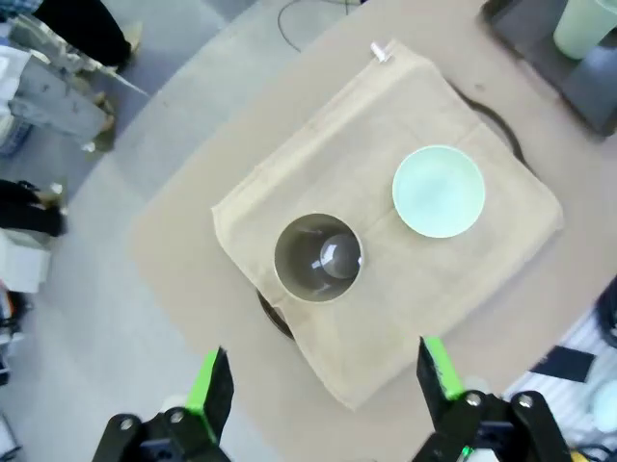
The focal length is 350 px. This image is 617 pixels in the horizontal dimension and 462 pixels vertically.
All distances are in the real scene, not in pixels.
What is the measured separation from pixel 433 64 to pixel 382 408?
498mm

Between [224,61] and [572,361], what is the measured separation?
1798mm

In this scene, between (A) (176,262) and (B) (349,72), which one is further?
(A) (176,262)

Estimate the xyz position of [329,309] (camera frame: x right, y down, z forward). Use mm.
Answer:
(31, 100, 474)

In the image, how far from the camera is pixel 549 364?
508 millimetres

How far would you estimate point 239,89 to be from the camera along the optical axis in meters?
1.532

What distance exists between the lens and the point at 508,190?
1.373 ft

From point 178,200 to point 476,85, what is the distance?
0.502 meters

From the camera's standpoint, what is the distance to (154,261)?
0.553 m

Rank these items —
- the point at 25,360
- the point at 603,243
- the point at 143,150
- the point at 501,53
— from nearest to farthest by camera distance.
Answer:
the point at 603,243 < the point at 501,53 < the point at 143,150 < the point at 25,360

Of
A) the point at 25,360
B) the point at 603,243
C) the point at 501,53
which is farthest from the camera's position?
the point at 25,360

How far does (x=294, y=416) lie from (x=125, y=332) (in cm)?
146.2

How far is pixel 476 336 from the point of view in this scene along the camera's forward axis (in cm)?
43.1

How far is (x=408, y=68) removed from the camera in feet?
1.503

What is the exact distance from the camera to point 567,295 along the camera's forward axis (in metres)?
0.400

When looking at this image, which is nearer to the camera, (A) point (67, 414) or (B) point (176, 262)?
(B) point (176, 262)

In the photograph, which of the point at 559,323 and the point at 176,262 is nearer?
the point at 559,323

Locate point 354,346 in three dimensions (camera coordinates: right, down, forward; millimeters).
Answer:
(64, 150, 458)

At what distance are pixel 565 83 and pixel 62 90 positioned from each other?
181.0 centimetres

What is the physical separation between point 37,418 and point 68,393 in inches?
25.94

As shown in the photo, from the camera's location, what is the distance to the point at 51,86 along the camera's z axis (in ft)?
3.822

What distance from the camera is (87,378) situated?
1.666m

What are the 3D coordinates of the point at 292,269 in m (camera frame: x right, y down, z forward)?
(-0.015, 0.036, 0.377)
